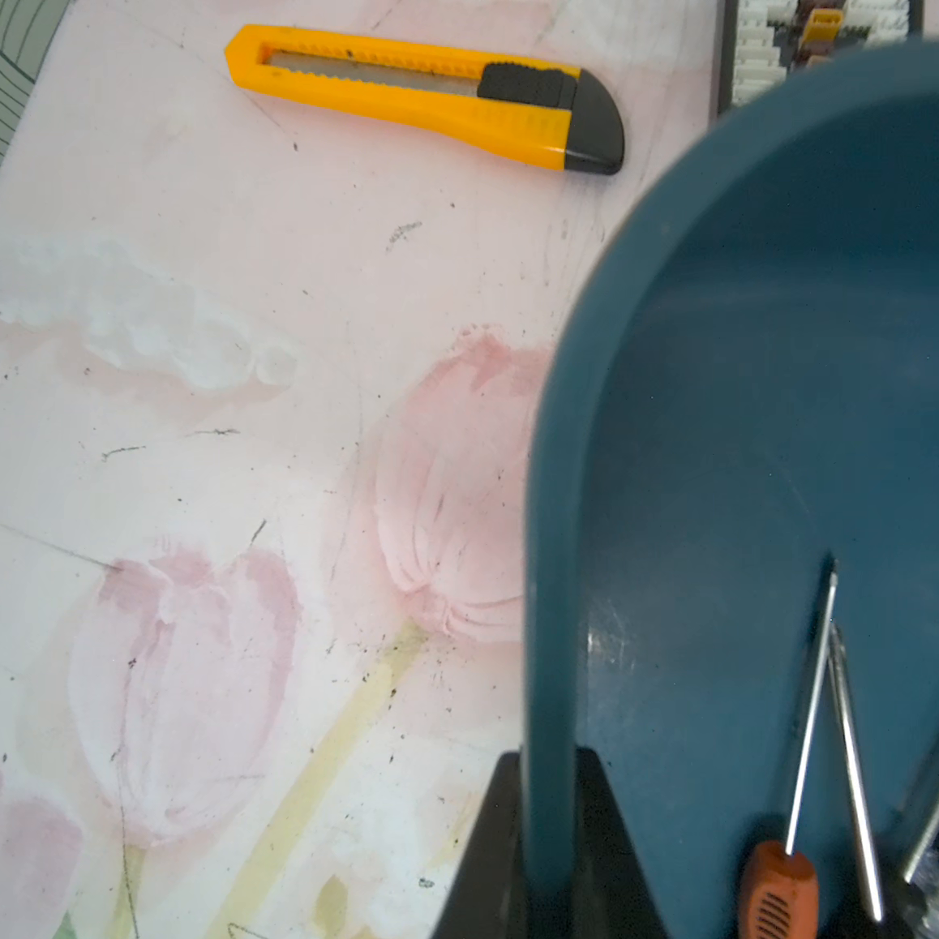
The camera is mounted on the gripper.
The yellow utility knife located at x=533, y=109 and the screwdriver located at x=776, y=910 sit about 250 mm from each other.
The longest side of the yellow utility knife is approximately 158 mm.
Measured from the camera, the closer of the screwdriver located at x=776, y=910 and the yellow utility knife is the screwdriver.
